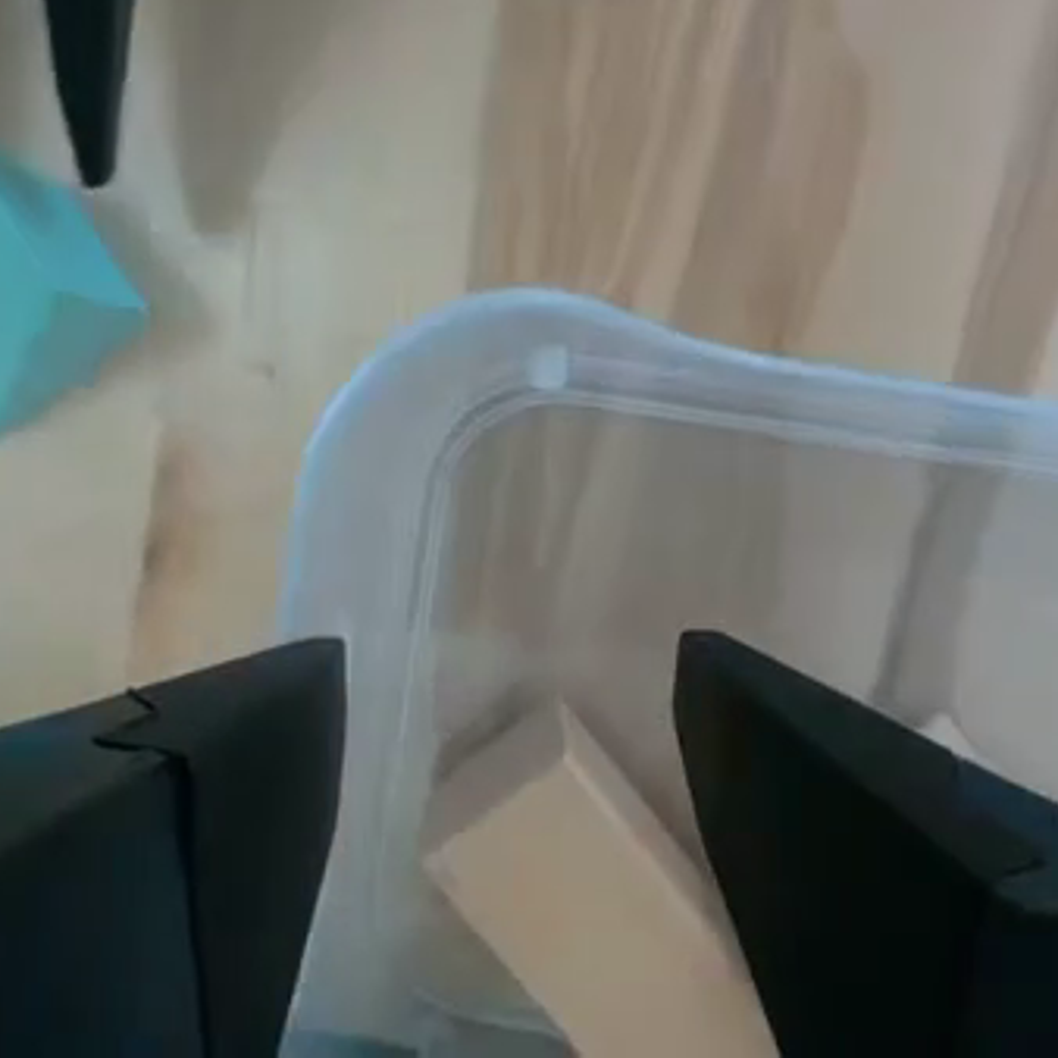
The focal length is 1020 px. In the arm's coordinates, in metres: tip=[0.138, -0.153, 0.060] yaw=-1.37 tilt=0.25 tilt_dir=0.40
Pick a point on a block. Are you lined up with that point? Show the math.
Block: at (14, 295)
Where the gripper would land: (488, 568)
Gap right in the picture ~ -0.078 m
Gap up in the picture ~ 0.048 m
Picture right, in the arm's axes = (cos(yaw), sin(yaw)) = (cos(-1.37), sin(-1.37)) = (0.199, -0.980)
Picture up, in the arm's axes = (-sin(yaw), cos(yaw)) = (0.980, 0.199)
Move = gap right * picture right + gap up * picture up = -0.078 * (0.199, -0.980) + 0.048 * (0.980, 0.199) = (0.032, 0.086) m
Goal = tip + move = (0.138, -0.153) + (0.032, 0.086) = (0.170, -0.067) m
Distance to move = sqrt(0.032**2 + 0.086**2) = 0.092 m
Lined up (within 0.02 m)? 0.092 >= 0.02, so no
